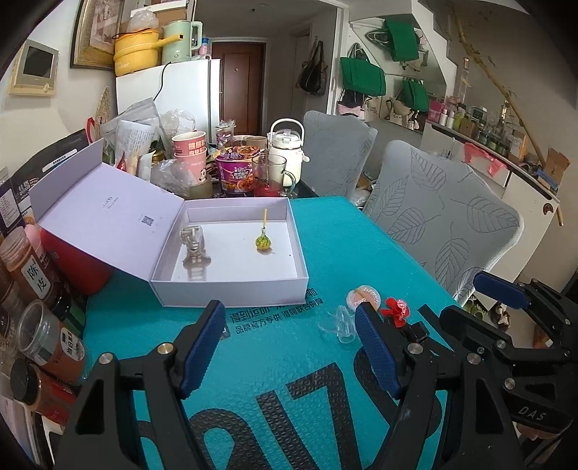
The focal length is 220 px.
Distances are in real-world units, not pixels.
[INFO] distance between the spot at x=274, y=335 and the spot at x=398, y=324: 7.4 in
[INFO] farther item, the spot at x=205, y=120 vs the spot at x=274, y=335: the spot at x=205, y=120
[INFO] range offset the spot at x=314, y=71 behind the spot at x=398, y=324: 56.0 in
